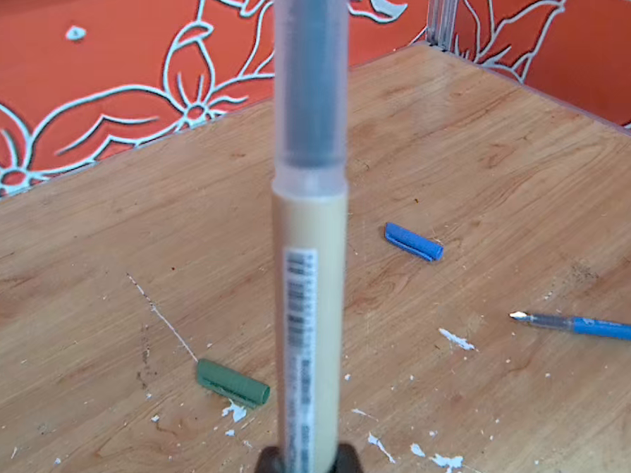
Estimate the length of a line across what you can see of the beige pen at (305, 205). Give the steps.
True size ≈ 1.1 cm
Edge pixels: (273, 205), (347, 206)
Size in the image = √((347 − 273)² + (206 − 205)²) = 74 px
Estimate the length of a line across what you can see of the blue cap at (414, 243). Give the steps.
True size ≈ 5.6 cm
Edge pixels: (385, 230), (441, 256)
Size in the image = √((441 − 385)² + (256 − 230)²) = 62 px
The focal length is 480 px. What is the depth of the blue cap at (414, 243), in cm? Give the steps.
Depth = focal length × true size / size in the image = 480 × 5.6 / 62 = 43.4 cm
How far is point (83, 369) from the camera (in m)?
0.368
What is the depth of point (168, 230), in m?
0.481
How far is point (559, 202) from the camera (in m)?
0.488
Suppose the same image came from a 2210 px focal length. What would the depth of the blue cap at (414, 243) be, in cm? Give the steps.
Depth = focal length × true size / size in the image = 2210 × 5.6 / 62 = 199.6 cm
